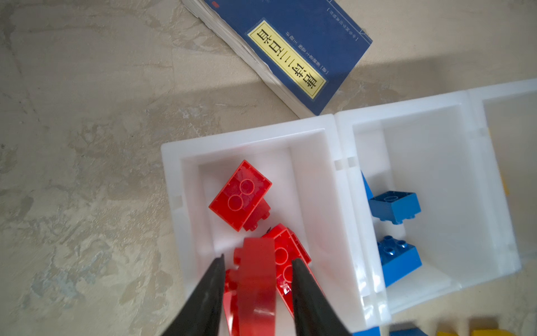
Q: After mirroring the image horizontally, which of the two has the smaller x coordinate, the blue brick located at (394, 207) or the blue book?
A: the blue brick
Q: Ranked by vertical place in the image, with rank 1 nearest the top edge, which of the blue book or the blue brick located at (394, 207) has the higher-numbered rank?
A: the blue brick
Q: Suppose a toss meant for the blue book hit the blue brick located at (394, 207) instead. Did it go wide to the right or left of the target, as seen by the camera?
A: right
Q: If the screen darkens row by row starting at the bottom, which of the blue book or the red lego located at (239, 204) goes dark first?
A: the red lego
